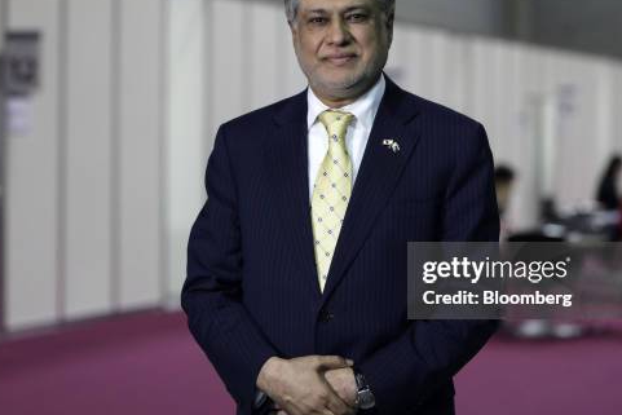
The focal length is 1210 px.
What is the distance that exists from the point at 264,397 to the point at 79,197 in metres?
8.43

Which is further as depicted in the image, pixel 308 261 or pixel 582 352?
pixel 582 352

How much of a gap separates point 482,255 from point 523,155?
629 inches

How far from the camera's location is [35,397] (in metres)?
7.19

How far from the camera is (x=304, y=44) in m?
2.09

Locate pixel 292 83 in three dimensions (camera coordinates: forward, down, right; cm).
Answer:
(1282, -131, -19)

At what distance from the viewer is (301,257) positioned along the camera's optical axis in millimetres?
2102

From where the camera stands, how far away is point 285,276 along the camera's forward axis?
6.92 feet

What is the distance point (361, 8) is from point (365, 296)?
1.62ft

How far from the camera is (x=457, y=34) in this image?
1631 centimetres

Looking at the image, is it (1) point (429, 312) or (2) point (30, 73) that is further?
(2) point (30, 73)

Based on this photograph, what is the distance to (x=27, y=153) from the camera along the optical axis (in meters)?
9.70

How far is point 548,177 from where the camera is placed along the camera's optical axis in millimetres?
18549

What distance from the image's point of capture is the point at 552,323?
9342 millimetres

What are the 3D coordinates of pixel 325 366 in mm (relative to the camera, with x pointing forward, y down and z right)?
(2013, 264, 24)

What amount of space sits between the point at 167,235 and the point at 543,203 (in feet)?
18.4

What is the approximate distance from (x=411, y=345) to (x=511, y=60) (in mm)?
15860

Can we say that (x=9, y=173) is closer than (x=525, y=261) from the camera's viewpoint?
No

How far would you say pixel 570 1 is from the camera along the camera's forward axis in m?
22.8

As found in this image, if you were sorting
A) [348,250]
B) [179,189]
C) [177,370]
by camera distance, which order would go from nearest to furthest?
[348,250] → [177,370] → [179,189]

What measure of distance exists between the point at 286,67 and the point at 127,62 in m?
2.42

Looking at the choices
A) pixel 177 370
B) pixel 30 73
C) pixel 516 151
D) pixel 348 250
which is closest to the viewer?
pixel 348 250

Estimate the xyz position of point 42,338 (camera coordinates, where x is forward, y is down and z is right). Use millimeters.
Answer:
(9677, 1037, -2135)
